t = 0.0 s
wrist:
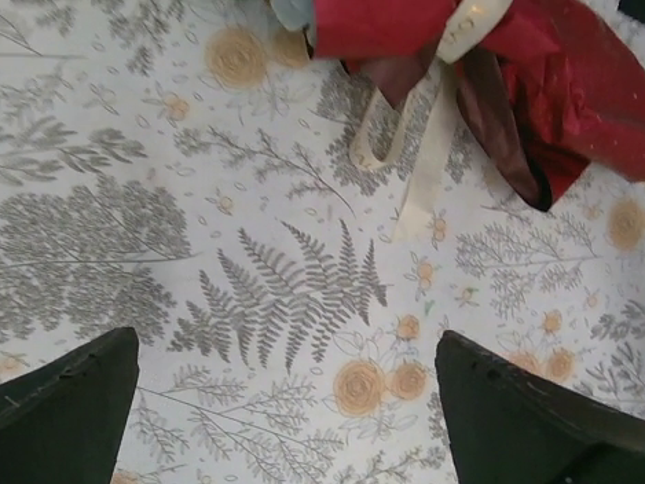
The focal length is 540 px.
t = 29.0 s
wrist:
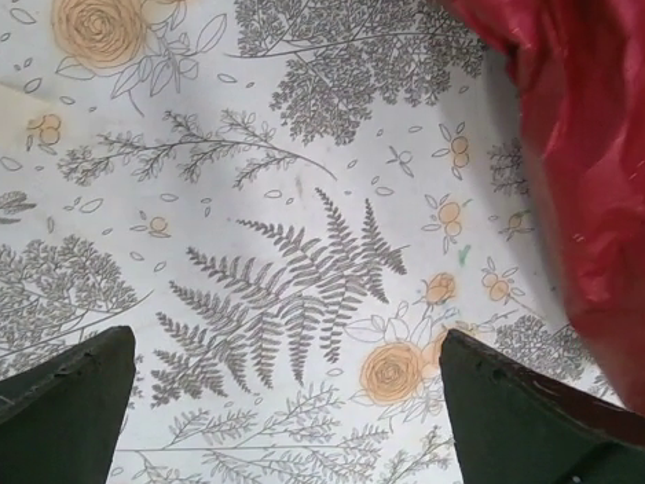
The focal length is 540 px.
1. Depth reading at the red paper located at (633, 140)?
22 cm
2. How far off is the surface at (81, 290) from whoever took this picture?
25 cm
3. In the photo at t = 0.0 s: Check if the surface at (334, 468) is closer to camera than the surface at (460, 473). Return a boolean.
False
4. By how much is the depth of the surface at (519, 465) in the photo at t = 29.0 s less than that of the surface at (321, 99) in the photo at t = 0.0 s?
27 cm
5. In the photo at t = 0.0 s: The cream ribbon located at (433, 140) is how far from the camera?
41 cm
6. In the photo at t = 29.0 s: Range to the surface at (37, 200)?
24 cm
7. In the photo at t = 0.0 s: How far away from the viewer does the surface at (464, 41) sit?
36 cm
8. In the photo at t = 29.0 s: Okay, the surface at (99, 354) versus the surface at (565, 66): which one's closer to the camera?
The surface at (99, 354)
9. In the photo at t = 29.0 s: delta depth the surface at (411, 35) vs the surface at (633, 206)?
4 cm
